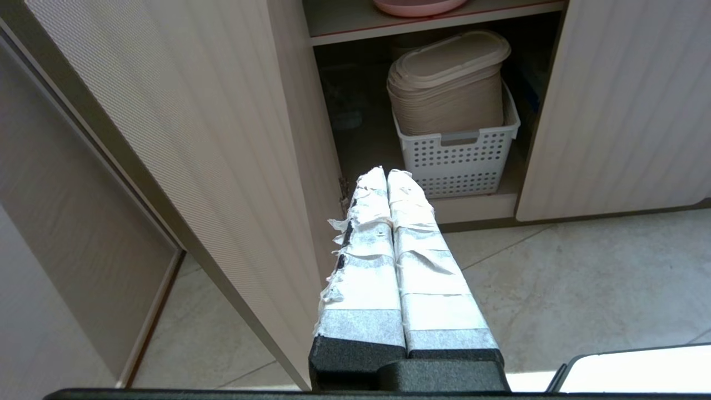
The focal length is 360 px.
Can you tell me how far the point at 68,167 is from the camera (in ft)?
2.20

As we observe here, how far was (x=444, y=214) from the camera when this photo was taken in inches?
34.28

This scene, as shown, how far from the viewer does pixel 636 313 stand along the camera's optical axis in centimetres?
71.5

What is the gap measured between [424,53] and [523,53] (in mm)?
294

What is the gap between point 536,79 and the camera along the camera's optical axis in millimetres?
824

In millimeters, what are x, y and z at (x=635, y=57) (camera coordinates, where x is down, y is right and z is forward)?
(-233, 438, 563)

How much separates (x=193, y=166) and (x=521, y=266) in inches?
30.69

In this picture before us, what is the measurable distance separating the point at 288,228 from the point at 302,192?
0.281ft

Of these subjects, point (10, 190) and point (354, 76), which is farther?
point (354, 76)

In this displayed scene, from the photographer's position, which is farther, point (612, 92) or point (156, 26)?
point (612, 92)

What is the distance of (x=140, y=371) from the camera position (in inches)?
30.86

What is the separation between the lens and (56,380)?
0.61 metres

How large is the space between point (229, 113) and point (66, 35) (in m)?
0.14

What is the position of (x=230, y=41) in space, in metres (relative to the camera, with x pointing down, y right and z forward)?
(-0.140, -0.108, 0.308)

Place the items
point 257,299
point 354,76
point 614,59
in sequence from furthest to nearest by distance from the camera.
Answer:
point 354,76 > point 614,59 > point 257,299

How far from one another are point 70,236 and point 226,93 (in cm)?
57.8

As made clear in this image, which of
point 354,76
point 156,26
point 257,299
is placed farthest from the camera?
point 354,76

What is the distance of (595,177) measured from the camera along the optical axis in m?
0.76

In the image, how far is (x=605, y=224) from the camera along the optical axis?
85.9 centimetres

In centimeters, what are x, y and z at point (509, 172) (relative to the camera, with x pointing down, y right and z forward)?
(-8.1, 37.7, 89.4)

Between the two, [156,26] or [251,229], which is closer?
[156,26]

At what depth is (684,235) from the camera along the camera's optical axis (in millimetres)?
806

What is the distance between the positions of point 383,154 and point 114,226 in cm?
69.2
